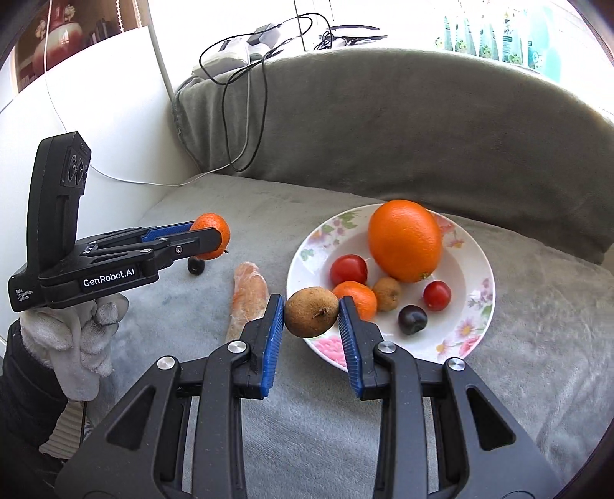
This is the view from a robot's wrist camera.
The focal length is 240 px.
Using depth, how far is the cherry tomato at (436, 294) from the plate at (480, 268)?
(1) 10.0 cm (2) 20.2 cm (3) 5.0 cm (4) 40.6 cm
3
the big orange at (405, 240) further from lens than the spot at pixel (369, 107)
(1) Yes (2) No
2
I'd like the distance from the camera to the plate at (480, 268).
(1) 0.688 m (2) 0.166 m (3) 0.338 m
2
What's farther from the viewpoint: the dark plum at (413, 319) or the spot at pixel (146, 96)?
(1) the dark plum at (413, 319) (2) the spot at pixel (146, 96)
2
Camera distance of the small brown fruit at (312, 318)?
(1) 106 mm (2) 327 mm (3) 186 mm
1
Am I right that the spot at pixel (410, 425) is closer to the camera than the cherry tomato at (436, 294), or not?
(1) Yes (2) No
1
